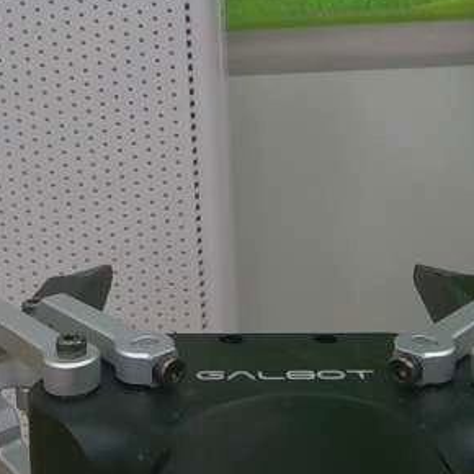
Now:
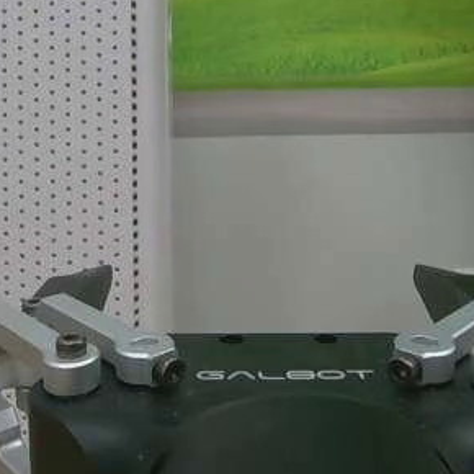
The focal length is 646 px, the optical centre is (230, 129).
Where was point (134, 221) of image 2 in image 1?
[195, 185]
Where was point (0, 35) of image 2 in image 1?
[63, 17]
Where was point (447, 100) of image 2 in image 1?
out of view
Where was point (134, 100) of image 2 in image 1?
[190, 73]
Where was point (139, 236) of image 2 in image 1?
[201, 197]
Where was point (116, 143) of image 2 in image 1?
[176, 114]
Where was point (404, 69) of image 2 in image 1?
[459, 1]
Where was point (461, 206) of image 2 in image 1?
out of view
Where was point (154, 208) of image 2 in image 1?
[213, 171]
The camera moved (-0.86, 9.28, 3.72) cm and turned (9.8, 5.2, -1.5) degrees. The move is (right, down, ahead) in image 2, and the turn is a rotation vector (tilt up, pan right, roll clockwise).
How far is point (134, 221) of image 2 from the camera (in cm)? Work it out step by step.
Match in image 1: (195, 185)
Lens distortion: small
Corrected for the turn = (195, 185) rotated by (-9.8, -5.2, 1.5) degrees = (131, 298)
Disparity in y = 298 − 221 = 77 px
Pixels from centre = 298 − 129 = 169 px
Depth = (focal length × move down − pixels from centre × move ahead) ÷ disparity = (646 × 9.28 − 169 × 3.72) ÷ 77 = (5994.88 − 628.68) ÷ 77 = 5366.2 ÷ 77 = 69.7 cm
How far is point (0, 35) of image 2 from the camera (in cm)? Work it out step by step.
Match in image 1: (63, 17)
Lens distortion: small
Corrected for the turn = (63, 17) rotated by (-9.8, -5.2, 1.5) degrees = (3, 122)
Disparity in y = 122 − 35 = 87 px
Pixels from centre = 122 − 129 = -7 px
Depth = (focal length × move down − pixels from centre × move ahead) ÷ disparity = (646 × 9.28 − (-7) × 3.72) ÷ 87 = (5994.88 − (-26.04)) ÷ 87 = 6020.92 ÷ 87 = 69.2 cm
